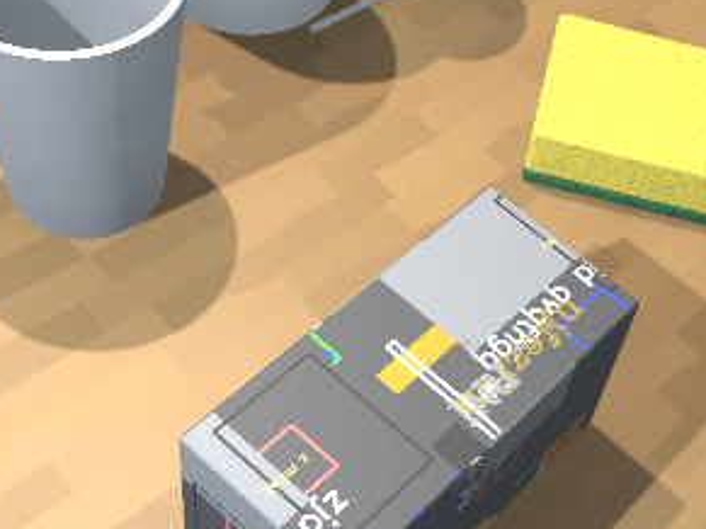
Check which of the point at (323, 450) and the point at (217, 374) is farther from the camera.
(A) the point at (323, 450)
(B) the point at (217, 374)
B
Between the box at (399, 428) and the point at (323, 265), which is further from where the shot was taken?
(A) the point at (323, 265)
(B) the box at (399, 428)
A
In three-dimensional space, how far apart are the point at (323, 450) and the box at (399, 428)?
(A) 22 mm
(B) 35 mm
A
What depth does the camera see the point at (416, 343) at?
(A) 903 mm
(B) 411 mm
B
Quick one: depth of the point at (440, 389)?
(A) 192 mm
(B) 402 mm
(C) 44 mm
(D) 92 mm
B
